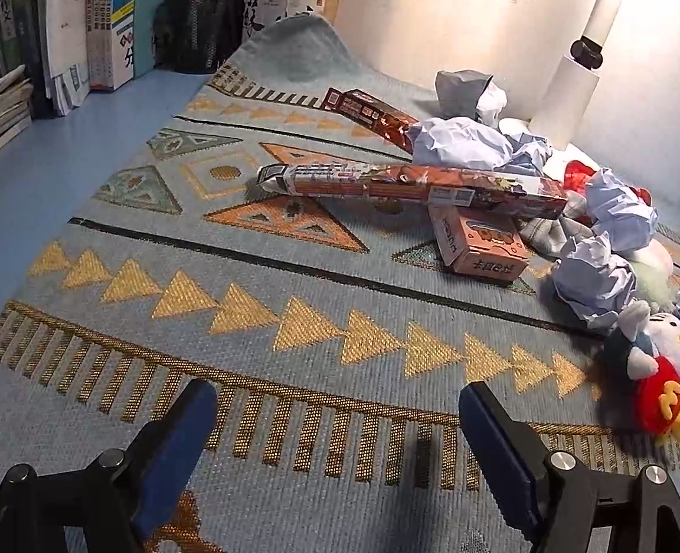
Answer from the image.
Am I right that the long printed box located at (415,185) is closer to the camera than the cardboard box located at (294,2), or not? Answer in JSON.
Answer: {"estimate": true}
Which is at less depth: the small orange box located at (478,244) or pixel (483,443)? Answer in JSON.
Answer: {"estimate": "pixel (483,443)"}
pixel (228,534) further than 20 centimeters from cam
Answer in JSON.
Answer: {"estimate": false}
